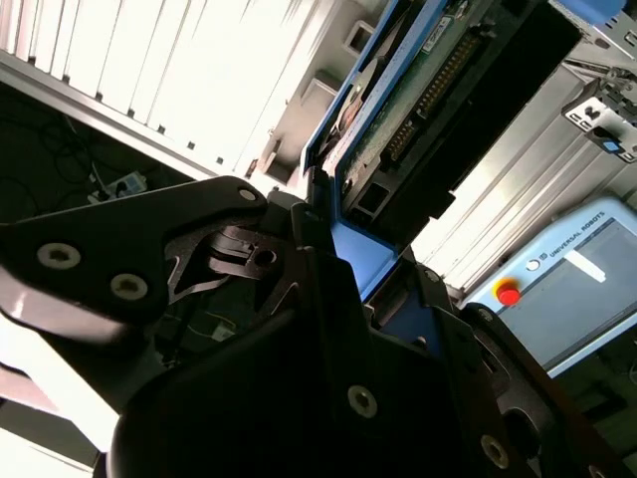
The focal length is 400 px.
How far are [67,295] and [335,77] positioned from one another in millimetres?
426

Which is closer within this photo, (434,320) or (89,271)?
(89,271)

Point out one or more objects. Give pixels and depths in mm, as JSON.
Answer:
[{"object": "disk", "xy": [418, 90], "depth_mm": 121}]

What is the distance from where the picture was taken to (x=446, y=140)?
118 millimetres

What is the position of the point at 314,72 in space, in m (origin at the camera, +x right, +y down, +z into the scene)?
(-0.003, -0.184, 0.439)

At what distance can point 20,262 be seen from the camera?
6.3 cm

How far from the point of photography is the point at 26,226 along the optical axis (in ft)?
0.226

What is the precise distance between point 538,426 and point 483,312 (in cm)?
3.6

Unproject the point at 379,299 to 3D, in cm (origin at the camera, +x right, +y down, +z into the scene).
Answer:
(2.1, 2.1, 13.3)

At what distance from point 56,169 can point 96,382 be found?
1.632 meters

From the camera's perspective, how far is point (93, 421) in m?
0.065

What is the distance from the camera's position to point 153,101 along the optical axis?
0.468 m

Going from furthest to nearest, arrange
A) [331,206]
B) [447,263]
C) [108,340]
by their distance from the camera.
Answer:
[447,263] > [331,206] > [108,340]

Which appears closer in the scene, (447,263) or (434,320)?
(434,320)

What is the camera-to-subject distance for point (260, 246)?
0.371ft

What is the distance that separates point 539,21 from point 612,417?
8.308ft

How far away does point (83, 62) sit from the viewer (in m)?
0.448

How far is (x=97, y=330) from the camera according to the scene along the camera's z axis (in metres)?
0.064
